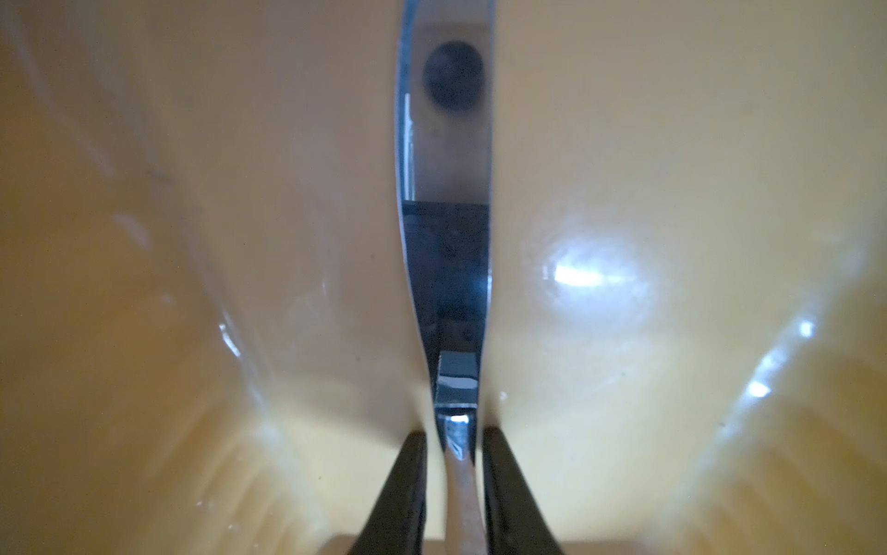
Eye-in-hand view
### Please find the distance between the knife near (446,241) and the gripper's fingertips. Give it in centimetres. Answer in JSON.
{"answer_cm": 6.6}

